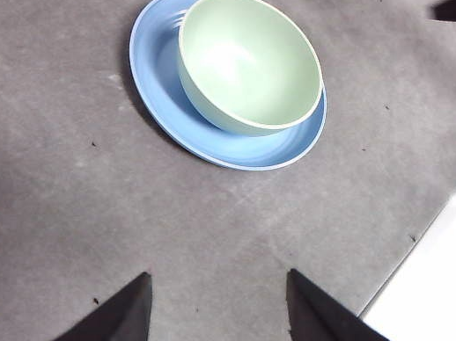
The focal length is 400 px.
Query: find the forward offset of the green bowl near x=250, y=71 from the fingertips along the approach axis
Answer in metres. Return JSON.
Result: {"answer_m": 0.330}
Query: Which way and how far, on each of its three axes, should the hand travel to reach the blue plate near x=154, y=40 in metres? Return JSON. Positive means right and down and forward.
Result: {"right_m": -0.062, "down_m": -0.068, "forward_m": 0.290}
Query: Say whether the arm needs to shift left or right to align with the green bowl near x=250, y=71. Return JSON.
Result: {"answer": "right"}
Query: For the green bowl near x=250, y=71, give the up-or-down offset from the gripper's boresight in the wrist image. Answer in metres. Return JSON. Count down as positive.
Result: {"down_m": -0.038}
